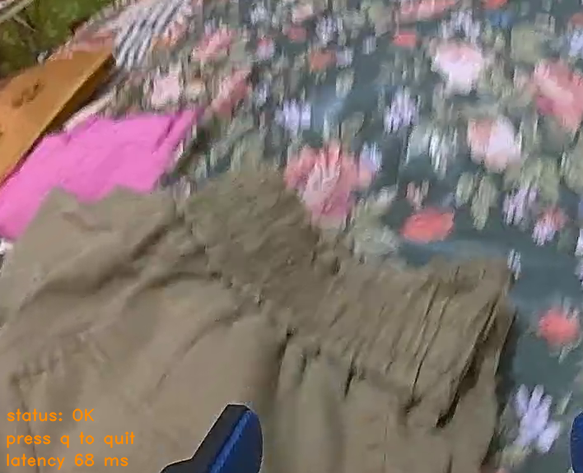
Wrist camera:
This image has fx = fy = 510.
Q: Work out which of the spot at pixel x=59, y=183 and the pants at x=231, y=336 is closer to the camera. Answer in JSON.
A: {"value": "pants at x=231, y=336"}
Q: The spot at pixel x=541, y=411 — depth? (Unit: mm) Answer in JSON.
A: {"value_mm": 188}
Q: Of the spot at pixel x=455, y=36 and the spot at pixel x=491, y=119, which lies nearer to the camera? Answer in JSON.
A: {"value": "spot at pixel x=491, y=119"}
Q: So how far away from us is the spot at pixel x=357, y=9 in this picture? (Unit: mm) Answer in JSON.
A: {"value_mm": 494}
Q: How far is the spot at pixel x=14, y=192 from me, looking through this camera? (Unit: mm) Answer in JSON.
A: {"value_mm": 462}
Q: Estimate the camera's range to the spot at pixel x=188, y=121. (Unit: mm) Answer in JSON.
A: {"value_mm": 422}
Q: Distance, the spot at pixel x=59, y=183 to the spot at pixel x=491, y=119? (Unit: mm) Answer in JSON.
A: {"value_mm": 367}
